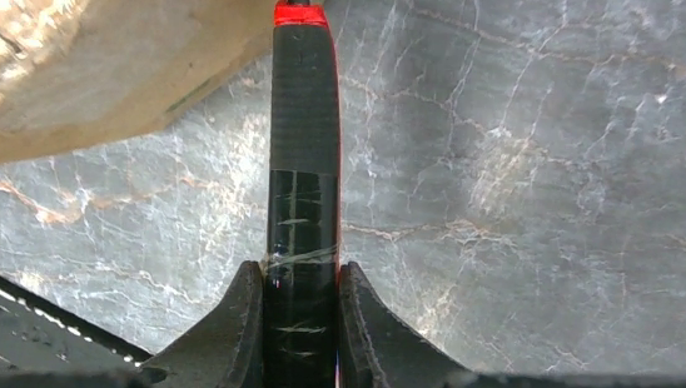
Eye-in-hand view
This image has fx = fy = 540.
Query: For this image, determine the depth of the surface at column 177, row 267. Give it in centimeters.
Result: 25
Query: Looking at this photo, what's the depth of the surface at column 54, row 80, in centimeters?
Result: 12
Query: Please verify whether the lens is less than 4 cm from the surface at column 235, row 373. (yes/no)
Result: No
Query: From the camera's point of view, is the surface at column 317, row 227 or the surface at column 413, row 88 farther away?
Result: surface at column 413, row 88
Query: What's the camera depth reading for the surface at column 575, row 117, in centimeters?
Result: 20
